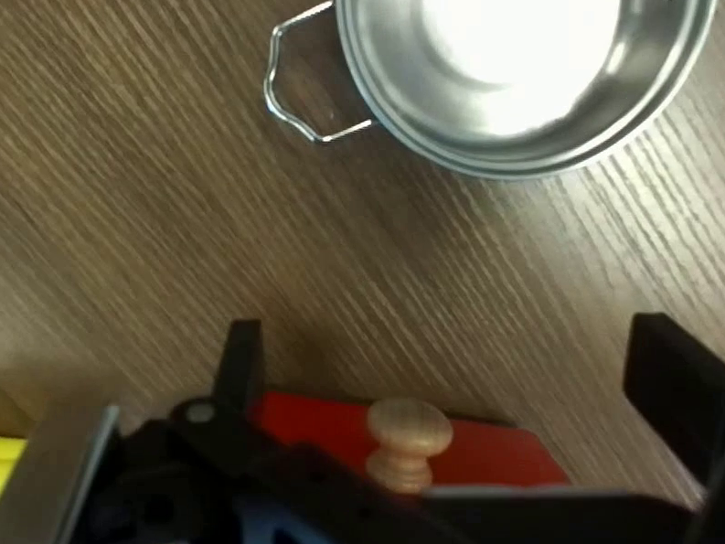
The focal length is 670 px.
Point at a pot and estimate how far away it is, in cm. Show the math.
Pixel: (523, 39)
Edges: (269, 58), (696, 58)
Apparent span = 696 - 269 = 427 px
True span ≈ 12.1 cm
Distance from the camera = focal length · true span / apparent span = 670 · 12.1 / 427 = 19.0 cm
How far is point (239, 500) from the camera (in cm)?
9.5
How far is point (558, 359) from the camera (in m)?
0.24
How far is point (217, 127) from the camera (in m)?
0.21
